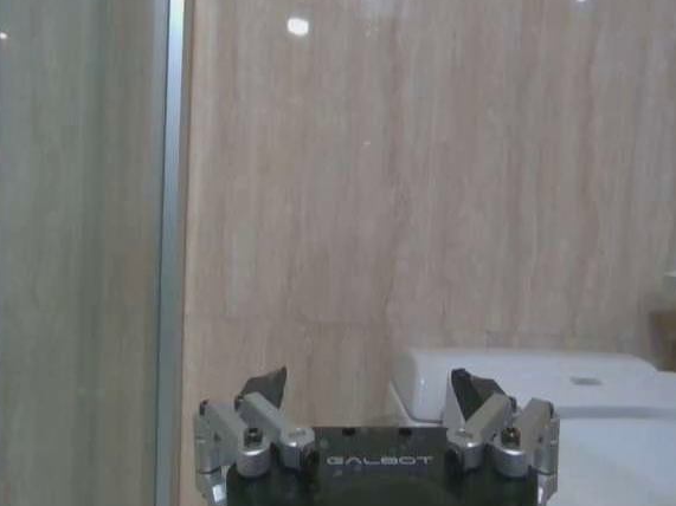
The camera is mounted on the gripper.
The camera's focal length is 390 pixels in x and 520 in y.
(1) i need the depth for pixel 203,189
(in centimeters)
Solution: 70.7 centimetres
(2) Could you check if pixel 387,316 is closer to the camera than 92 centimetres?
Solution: yes
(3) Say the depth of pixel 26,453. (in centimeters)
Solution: 64.2 centimetres
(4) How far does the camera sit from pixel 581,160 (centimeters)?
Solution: 75.5 centimetres
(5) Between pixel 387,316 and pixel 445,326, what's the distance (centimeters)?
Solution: 11.6 centimetres
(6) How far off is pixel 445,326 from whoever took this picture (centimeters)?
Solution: 73.3 centimetres
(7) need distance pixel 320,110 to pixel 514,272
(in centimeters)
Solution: 44.7 centimetres
